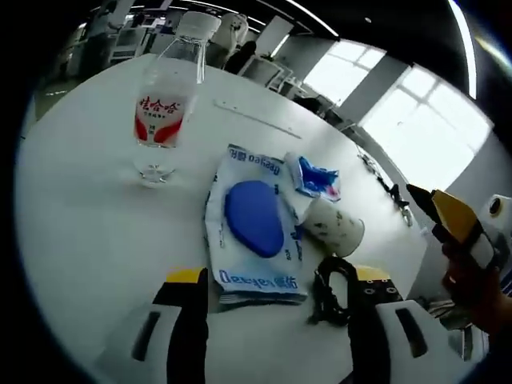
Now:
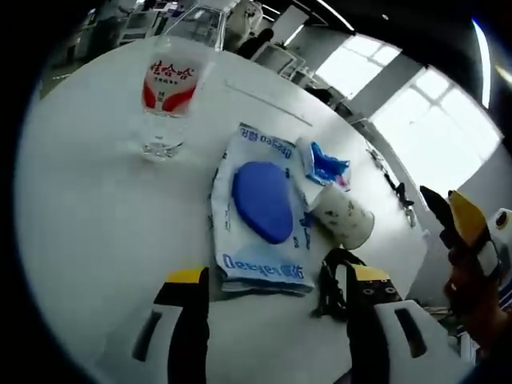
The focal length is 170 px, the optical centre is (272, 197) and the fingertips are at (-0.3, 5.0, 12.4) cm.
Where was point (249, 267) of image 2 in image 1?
[243, 281]
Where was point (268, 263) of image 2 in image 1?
[262, 276]
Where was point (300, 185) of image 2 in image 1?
[289, 199]
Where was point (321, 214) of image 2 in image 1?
[311, 227]
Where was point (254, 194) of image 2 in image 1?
[245, 213]
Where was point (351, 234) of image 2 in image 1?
[342, 242]
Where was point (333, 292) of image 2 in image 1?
[327, 299]
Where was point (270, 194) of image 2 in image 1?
[260, 210]
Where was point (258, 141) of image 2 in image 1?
[246, 160]
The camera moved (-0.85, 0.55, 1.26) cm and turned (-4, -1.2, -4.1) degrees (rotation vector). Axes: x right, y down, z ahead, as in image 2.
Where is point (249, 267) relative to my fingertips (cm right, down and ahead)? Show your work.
Same point in image 1: (243, 281)
Lens distortion: small
Without the rotation = (243, 281) rotated by (4, 1.2, 4.1) degrees = (242, 264)
Shift in x = 242 - 249 = -7 px, too small to triangulate
Depth ~ 12.7 cm
Right of the camera ~ -1.9 cm
Down from the camera ~ 5.6 cm
From the fingertips = (right, down, depth) - fingertips = (-1.9, 5.6, 12.7) - (-0.3, 5.0, 12.4) = (-1.6, 0.6, 0.3) cm
Between the fingers? yes
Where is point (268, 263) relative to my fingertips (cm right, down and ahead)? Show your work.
Same point in image 1: (262, 276)
Lens distortion: small
Without the rotation = (262, 276) rotated by (4, 1.2, 4.1) degrees = (261, 261)
Shift in x = 261 - 268 = -7 px, too small to triangulate
Depth ~ 14.7 cm
Right of the camera ~ -0.4 cm
Down from the camera ~ 6.0 cm
From the fingertips = (right, down, depth) - fingertips = (-0.4, 6.0, 14.7) - (-0.3, 5.0, 12.4) = (-0.1, 1.0, 2.3) cm
Between the fingers? no
